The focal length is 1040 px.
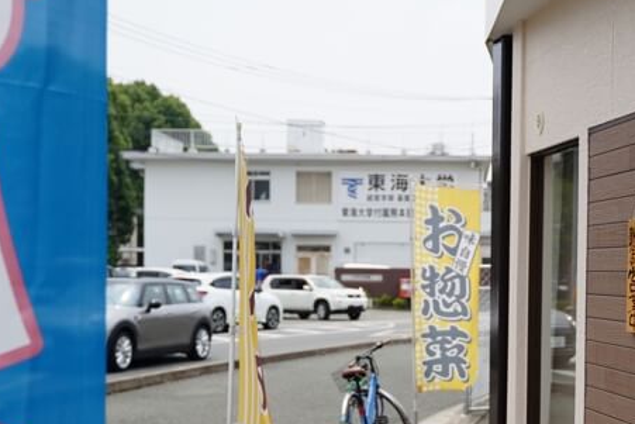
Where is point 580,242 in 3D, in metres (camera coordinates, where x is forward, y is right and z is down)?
(5.18, 1.33, 0.15)

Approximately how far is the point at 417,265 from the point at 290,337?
50.1 feet

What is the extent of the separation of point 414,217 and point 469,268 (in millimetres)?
767

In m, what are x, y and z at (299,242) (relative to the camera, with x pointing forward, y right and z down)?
(40.79, -0.68, 1.22)

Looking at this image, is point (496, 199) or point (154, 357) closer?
point (496, 199)

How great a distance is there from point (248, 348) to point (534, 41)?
7.99 ft

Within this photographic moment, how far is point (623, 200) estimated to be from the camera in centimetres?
456

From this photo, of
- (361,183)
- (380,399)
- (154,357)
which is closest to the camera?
(380,399)

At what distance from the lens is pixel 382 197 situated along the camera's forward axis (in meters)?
40.1

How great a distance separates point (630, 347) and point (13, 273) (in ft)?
11.1

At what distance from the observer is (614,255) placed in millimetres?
4625

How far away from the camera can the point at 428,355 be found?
1009cm

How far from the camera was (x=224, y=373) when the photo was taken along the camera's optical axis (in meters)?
17.8

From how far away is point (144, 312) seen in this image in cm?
1790

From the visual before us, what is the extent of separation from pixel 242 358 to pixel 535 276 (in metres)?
1.84

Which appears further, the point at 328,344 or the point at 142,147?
the point at 142,147

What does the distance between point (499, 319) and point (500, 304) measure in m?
0.09

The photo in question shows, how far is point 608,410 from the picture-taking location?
183 inches

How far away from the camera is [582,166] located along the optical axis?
5.18 m

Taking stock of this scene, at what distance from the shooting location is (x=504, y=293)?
21.0 feet

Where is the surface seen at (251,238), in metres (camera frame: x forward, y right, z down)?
(5.76, -0.35, 0.15)

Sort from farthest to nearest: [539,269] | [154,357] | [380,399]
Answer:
[154,357] → [380,399] → [539,269]
